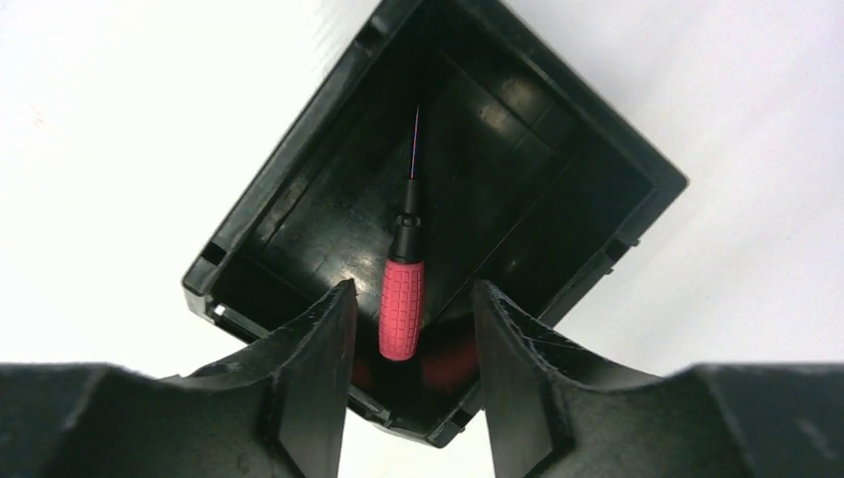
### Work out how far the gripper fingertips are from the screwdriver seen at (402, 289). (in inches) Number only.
2.7

